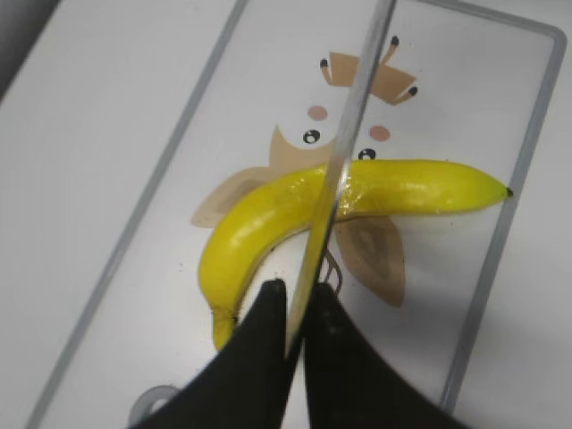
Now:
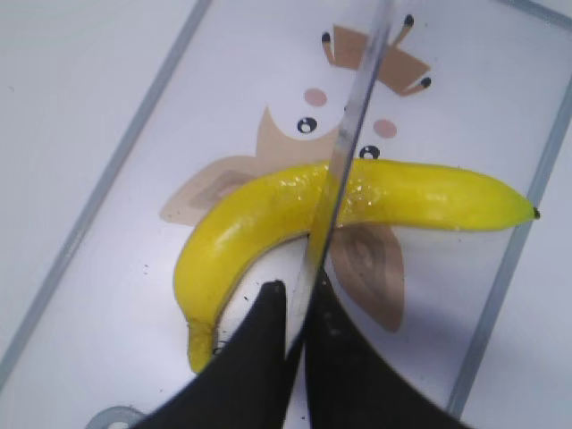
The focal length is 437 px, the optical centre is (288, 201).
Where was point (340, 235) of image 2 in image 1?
[344, 226]
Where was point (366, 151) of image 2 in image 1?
[364, 153]
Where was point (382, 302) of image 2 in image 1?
[387, 284]
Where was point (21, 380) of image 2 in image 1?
[82, 368]
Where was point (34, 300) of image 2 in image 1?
[91, 299]
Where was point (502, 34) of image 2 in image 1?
[478, 44]
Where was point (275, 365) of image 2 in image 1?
on the gripper
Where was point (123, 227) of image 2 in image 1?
[161, 233]
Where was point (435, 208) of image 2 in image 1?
[423, 197]
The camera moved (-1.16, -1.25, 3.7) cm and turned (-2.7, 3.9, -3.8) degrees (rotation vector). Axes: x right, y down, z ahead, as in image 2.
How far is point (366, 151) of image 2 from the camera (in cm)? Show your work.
Match in image 1: (364, 153)
Lens distortion: small
With the camera's turn undone = (364, 153) rotated by (2.7, -3.9, 3.8) degrees = (338, 137)
Disparity in x = 338 − 366 = -28 px
Pixels from centre = 338 − 288 = 50 px
Depth = (focal length × move right − pixels from centre × move ahead) / disparity = (437 × (-1.16) − 50 × 3.7) / (-28) = (-506.92 − 185) / (-28) = -691.92 / (-28) = 24.7 cm
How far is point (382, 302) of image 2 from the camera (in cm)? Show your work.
Match in image 1: (387, 284)
Lens distortion: small
With the camera's turn undone = (387, 284) rotated by (2.7, -3.9, 3.8) degrees = (351, 267)
Disparity in y = 267 − 302 = -35 px
Pixels from centre = 267 − 201 = 66 px
Depth = (focal length × move down − pixels from centre × move ahead) / disparity = (437 × (-1.25) − 66 × 3.7) / (-35) = (-546.25 − 244.2) / (-35) = -790.45 / (-35) = 22.6 cm
